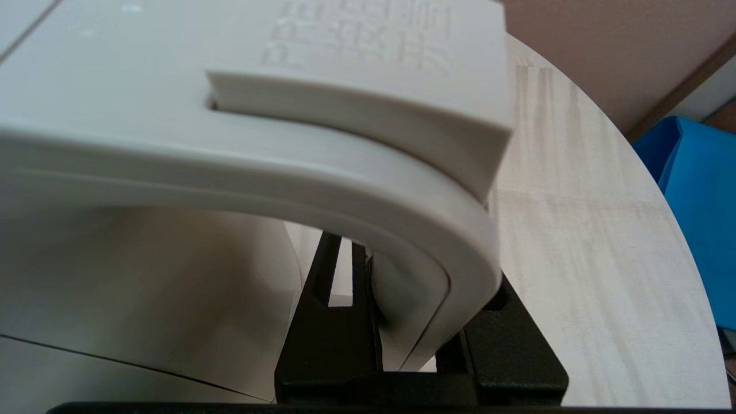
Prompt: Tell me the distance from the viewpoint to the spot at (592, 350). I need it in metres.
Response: 0.212 m

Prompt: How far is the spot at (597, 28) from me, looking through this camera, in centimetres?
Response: 43.5 cm

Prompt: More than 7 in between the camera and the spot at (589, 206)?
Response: yes

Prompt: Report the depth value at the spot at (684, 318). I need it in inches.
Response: 8.8 in

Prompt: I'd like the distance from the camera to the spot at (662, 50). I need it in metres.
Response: 0.464 m

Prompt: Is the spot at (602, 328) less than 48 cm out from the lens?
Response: yes

